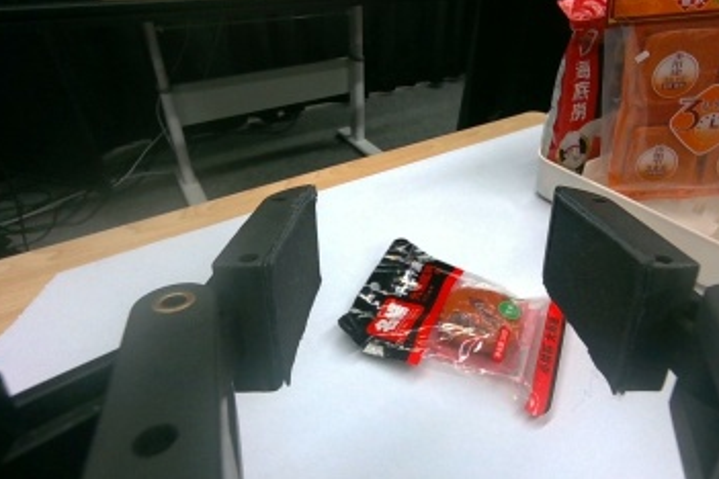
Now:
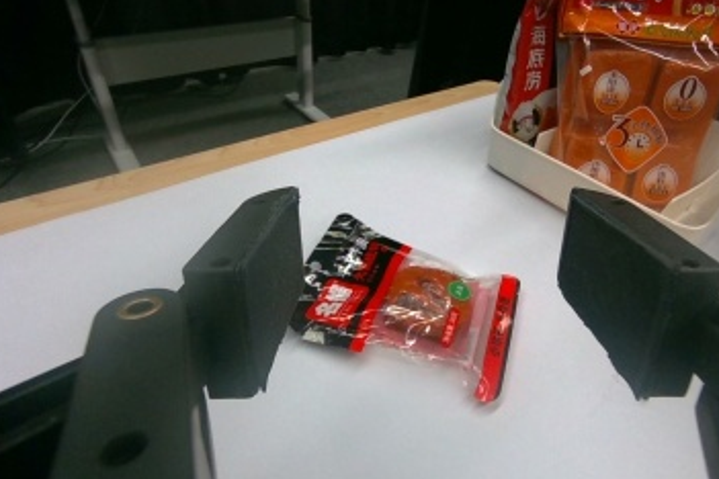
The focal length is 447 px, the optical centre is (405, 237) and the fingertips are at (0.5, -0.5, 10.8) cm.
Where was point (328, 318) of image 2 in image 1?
[387, 333]
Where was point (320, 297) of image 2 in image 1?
[379, 315]
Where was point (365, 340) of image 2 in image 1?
[421, 354]
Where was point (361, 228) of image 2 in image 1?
[416, 252]
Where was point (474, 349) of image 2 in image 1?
[524, 365]
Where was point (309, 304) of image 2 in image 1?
[369, 321]
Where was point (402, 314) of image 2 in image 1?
[455, 330]
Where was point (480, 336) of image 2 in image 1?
[530, 354]
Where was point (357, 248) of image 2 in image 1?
[412, 270]
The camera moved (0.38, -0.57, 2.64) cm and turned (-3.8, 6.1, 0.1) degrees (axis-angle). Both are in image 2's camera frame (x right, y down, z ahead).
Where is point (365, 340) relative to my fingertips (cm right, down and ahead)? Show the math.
Same point in image 1: (421, 354)
Lens distortion: small
Corrected for the turn = (421, 354) rotated by (3.8, -6.1, -0.1) degrees = (374, 323)
Disparity in y = 323 − 340 = -17 px
Pixels from centre = 323 − 237 = 86 px
Depth = (focal length × move down − pixels from centre × move ahead) ÷ disparity = (447 × (-0.57) − 86 × 2.64) ÷ (-17) = (-254.79 − 227.04) ÷ (-17) = -481.83 ÷ (-17) = 28.3 cm
Right of the camera = (x − centre x) × depth ÷ focal length = (365 − 405) × 28.3 ÷ 447 = -2.5 cm
Down from the camera = (y − centre y) × depth ÷ focal length = (340 − 237) × 28.3 ÷ 447 = 6.5 cm
From the fingertips = (right, down, depth) − fingertips = (-2.5, 6.5, 28.3) − (0.5, -0.5, 10.8) = (-3.0, 7.0, 17.5) cm
Between the fingers? no
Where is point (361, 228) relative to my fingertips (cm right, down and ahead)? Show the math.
Same point in image 1: (416, 252)
Lens distortion: small
Corrected for the turn = (416, 252) rotated by (3.8, -6.1, -0.1) degrees = (368, 222)
Disparity in x = 368 − 361 = 7 px, too small to triangulate
Estimated depth ≈ 36.5 cm
Right of the camera = (x − centre x) × depth ÷ focal length = (361 − 405) × 36.5 ÷ 447 = -3.6 cm
Down from the camera = (y − centre y) × depth ÷ focal length = (228 − 237) × 36.5 ÷ 447 = -0.7 cm
From the fingertips = (right, down, depth) − fingertips = (-3.6, -0.7, 36.5) − (0.5, -0.5, 10.8) = (-4.1, -0.2, 25.7) cm
Between the fingers? no
